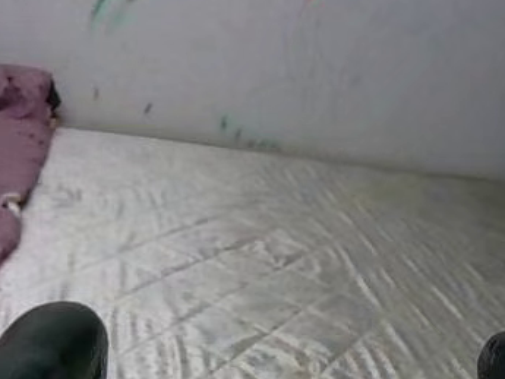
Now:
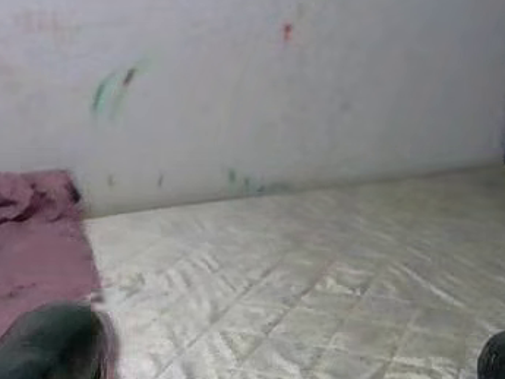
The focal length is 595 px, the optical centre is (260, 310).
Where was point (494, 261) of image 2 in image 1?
[438, 271]
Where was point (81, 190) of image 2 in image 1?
[62, 96]
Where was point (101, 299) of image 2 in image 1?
[27, 202]
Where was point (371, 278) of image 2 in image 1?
[302, 253]
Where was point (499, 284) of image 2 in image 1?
[429, 294]
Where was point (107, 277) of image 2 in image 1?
[46, 184]
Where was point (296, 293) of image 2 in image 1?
[218, 247]
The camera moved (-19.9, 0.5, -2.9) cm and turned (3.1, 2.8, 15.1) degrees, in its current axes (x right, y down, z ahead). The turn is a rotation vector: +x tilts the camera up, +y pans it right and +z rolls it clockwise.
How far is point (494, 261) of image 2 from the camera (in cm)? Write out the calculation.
Match in image 1: (438, 271)
Lens distortion: small
With the camera's turn undone = (438, 271) rotated by (-3.1, -2.8, -15.1) degrees = (395, 263)
Shift in x = 395 - 494 = -99 px
Pixels from centre = 395 - 260 = 135 px
Depth = (focal length * move right - pixels from centre * move ahead) / shift = (595 * (-19.9) - 135 * (-2.9)) / (-99) = (-11840.5 - (-391.5)) / (-99) = -11449 / (-99) = 115.6 cm
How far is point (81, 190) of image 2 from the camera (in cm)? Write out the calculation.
Match in image 1: (62, 96)
Lens distortion: small
With the camera's turn undone = (62, 96) rotated by (-3.1, -2.8, -15.1) degrees = (-13, 190)
Shift in x = -13 - 81 = -94 px
Pixels from centre = -13 - 260 = -273 px
Depth = (focal length * move right - pixels from centre * move ahead) / shift = (595 * (-19.9) - (-273) * (-2.9)) / (-94) = (-11840.5 - 791.7) / (-94) = -12632.2 / (-94) = 134.4 cm
